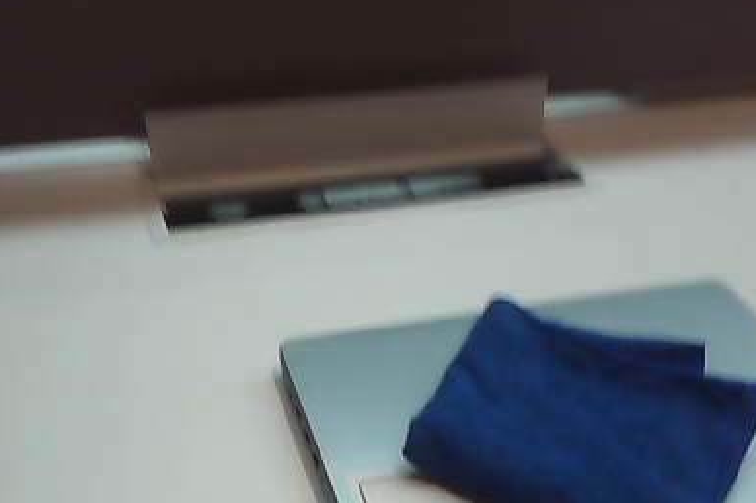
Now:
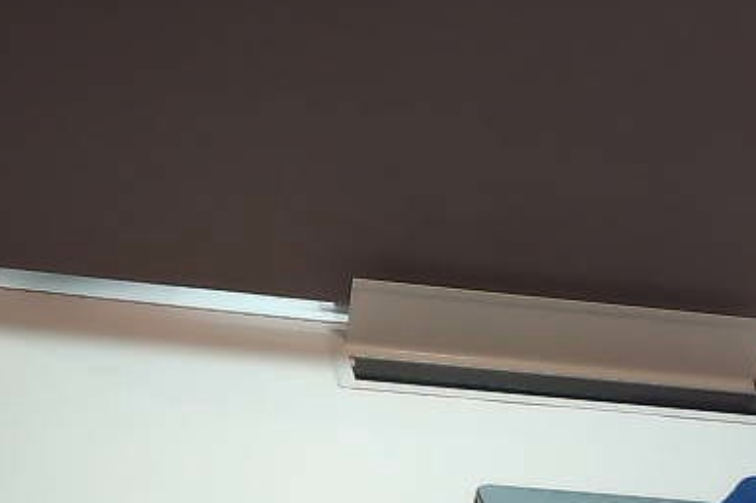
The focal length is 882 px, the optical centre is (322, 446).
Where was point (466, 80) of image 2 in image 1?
out of view
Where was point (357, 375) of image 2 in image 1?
[169, 223]
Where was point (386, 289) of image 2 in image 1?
[181, 121]
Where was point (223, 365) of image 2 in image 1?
[38, 242]
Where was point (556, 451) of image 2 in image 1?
[356, 273]
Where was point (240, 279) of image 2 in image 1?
[35, 136]
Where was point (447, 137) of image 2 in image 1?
out of view
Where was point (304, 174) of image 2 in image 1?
[69, 19]
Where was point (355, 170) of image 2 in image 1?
[119, 5]
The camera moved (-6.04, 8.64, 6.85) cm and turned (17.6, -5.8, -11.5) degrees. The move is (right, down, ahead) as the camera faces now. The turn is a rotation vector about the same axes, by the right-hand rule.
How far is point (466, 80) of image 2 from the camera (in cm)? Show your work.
In image 1: out of view, so can't triangulate
Depth: about 68.2 cm
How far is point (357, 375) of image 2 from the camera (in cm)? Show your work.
In image 1: (169, 223)
Lens distortion: small
Corrected for the turn = (169, 223) rotated by (-17.6, 5.8, 11.5) degrees = (282, 482)
Disparity in y = 482 - 375 = 107 px
Pixels from centre = 482 - 446 = 36 px
Depth = (focal length * move down - pixels from centre * move ahead) / disparity = (882 * 8.64 - 36 * 6.85) / 107 = (7620.48 - 246.6) / 107 = 7373.88 / 107 = 68.9 cm
